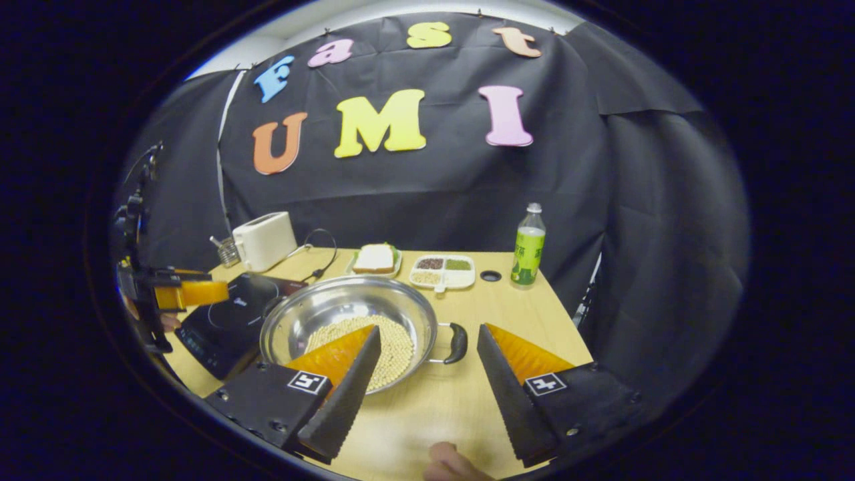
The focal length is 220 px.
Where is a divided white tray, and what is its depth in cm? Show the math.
Position in the image: (452, 279)
Endpoints: (410, 273), (475, 273)
Size in pixels = 475 − 410 = 65 px
Physical size ≈ 15.9 cm
Depth = focal length × physical size ÷ size in pixels = 220 × 15.9 ÷ 65 = 53.8 cm
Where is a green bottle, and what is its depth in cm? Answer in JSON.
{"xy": [532, 229], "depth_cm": 40.4}
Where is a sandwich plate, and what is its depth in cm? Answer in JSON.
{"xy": [349, 269], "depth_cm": 56.2}
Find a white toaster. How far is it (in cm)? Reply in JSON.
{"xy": [265, 242], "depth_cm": 53.1}
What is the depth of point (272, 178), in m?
0.717
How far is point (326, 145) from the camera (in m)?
0.682
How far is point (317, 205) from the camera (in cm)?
77.4
